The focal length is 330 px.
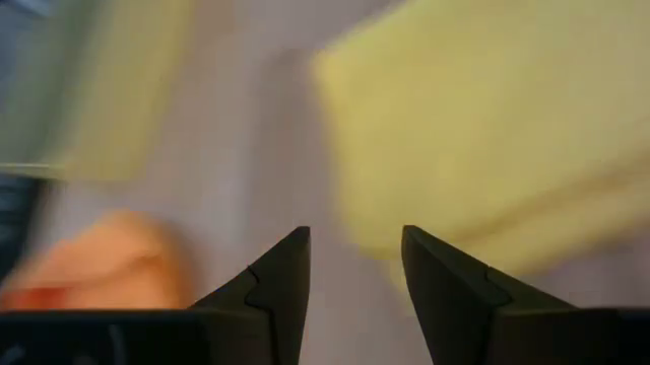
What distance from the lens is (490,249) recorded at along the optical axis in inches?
5.62

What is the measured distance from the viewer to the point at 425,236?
0.096 m

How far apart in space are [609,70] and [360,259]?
13.9 centimetres

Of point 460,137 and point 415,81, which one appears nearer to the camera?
point 460,137

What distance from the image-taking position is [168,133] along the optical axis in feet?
0.960

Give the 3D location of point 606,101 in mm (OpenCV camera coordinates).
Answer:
(116, -35, 135)

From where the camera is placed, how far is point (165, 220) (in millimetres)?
260

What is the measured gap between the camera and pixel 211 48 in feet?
0.976

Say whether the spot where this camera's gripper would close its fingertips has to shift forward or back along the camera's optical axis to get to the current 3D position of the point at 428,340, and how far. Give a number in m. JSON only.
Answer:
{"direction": "back", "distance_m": 0.023}

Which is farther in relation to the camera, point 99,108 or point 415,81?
point 99,108

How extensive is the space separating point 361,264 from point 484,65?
0.119 m

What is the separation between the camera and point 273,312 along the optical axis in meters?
0.060

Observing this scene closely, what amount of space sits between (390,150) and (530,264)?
0.084 m

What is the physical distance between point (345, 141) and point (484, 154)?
0.076 meters

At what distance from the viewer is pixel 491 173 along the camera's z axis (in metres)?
0.149

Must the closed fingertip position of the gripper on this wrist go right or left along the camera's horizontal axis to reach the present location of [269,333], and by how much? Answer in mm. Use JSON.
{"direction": "left", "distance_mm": 20}

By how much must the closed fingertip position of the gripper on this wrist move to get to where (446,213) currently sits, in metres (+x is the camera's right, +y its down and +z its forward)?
(0.046, -0.006, 0.045)

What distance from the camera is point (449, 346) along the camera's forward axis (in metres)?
0.075

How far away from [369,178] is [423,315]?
9.9 cm

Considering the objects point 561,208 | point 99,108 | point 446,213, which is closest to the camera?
point 561,208

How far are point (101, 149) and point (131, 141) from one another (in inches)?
1.06

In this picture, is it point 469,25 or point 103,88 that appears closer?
point 469,25

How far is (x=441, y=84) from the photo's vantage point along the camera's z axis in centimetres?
17.3

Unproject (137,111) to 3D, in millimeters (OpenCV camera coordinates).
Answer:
(-175, -69, 300)

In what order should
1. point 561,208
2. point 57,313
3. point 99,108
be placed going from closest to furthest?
point 57,313
point 561,208
point 99,108

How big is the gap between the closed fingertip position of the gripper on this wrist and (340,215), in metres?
0.075

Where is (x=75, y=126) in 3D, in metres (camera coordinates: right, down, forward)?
(-0.201, -0.048, 0.259)
